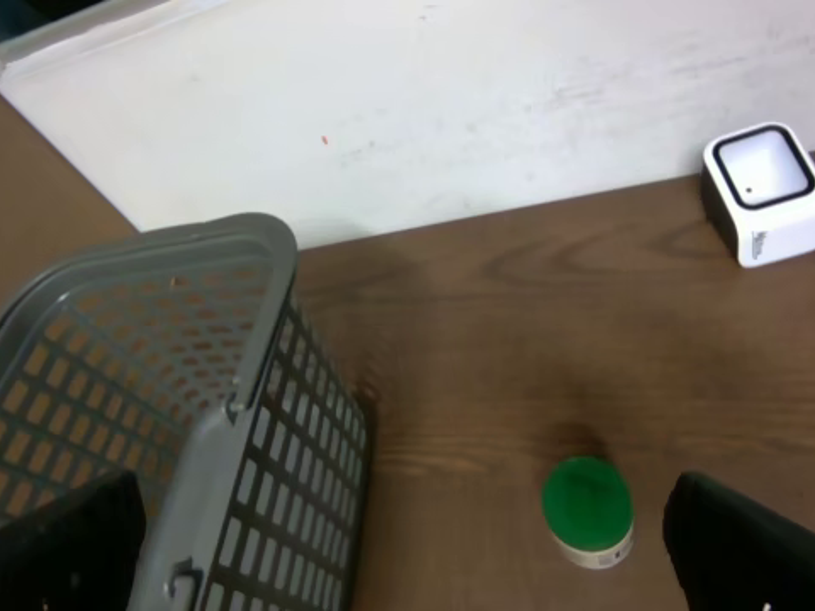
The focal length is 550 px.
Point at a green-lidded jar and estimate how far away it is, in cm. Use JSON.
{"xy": [586, 493], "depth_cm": 41.6}
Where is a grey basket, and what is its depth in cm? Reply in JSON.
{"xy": [148, 367], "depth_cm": 57.8}
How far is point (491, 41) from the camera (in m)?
0.56
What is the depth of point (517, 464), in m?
0.53
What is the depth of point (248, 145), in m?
0.69
